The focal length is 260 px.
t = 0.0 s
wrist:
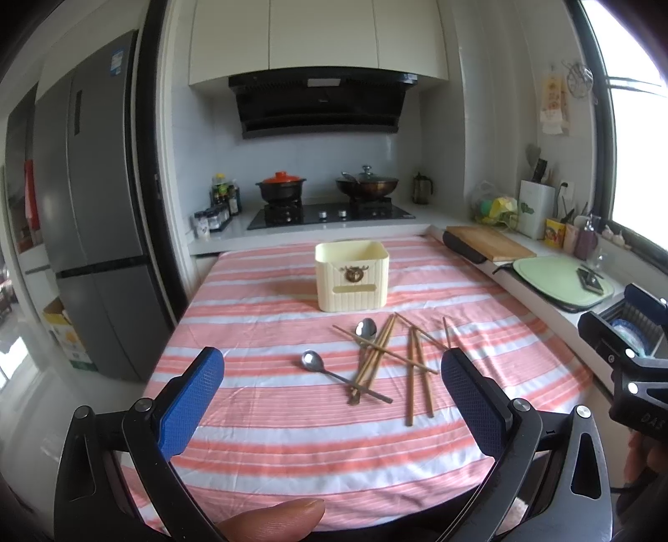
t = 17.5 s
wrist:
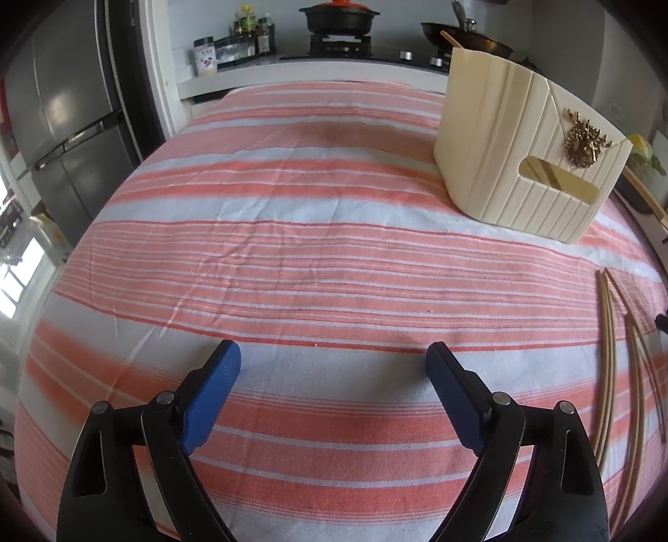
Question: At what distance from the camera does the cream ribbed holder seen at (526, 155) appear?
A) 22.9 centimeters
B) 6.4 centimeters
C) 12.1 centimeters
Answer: C)

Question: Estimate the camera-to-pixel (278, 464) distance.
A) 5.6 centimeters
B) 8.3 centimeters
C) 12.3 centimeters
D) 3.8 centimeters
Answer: B)

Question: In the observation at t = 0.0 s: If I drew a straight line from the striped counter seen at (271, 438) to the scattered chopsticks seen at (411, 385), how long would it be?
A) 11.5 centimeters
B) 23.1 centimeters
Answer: B)

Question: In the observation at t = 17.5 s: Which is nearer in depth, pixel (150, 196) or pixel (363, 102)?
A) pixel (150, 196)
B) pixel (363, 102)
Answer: A)

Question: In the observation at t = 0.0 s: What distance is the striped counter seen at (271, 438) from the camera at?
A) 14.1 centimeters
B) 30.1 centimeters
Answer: B)

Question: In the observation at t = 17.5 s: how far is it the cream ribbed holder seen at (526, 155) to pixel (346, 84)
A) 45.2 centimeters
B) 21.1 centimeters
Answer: A)

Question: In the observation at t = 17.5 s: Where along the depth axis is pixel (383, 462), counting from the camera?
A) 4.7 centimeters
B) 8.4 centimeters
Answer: B)

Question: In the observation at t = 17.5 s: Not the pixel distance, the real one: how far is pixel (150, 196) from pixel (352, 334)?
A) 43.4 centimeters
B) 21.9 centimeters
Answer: B)

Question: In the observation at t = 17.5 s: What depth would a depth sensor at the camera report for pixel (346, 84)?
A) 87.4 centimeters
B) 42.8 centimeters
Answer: B)

